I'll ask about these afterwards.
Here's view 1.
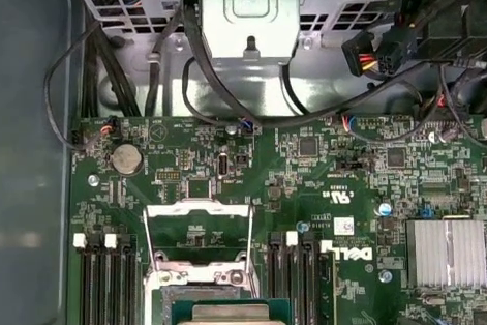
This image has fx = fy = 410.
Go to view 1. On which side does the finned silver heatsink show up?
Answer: Right.
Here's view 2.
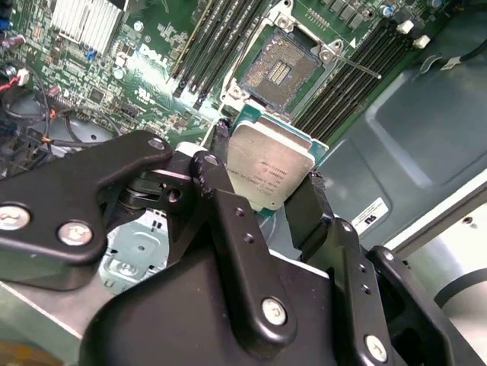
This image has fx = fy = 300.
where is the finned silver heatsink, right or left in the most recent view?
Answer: Left.
